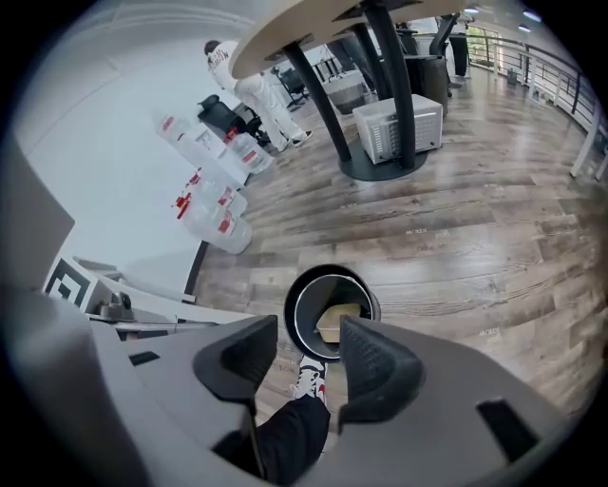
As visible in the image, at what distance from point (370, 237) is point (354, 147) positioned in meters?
0.778

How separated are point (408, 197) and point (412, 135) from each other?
0.305m

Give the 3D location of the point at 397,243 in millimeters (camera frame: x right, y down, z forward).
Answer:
(386, -16, 548)

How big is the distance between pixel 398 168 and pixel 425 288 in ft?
2.123

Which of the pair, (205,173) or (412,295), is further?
(205,173)

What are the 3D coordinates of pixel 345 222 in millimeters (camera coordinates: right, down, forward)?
(205, -127, 720)

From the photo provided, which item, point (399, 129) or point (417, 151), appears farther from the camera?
point (417, 151)

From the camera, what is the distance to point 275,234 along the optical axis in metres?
0.951

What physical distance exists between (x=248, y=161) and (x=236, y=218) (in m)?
0.961

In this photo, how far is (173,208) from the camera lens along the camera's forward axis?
1.182 m

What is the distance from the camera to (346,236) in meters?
0.681

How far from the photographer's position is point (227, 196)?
119.0 centimetres

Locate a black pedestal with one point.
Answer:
(402, 95)

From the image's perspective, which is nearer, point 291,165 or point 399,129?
point 399,129

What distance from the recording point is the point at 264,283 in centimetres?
81.4

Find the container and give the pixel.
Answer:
[330,323]

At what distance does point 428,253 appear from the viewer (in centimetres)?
46.6

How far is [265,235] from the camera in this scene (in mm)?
1002

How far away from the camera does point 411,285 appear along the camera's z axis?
0.457m
